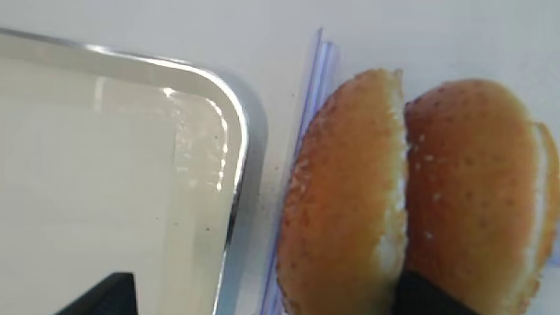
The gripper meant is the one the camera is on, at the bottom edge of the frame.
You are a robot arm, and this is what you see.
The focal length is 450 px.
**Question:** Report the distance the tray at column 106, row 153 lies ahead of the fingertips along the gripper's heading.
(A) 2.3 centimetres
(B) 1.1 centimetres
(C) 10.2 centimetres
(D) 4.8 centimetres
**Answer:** C

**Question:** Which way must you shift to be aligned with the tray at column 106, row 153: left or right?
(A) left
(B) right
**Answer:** A

